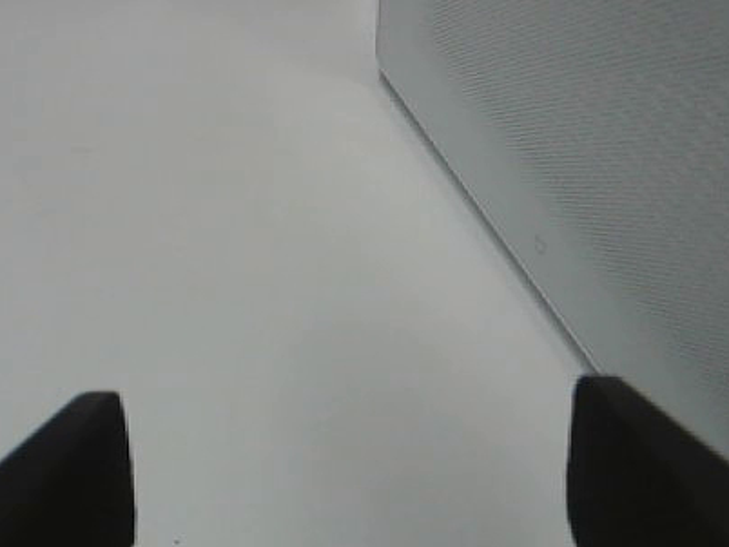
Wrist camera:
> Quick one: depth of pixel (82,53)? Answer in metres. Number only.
0.55
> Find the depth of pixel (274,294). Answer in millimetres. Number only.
444
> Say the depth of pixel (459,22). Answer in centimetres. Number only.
43
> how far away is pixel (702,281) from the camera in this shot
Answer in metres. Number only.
0.32
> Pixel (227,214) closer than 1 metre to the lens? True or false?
true
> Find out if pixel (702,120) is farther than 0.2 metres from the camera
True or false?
true
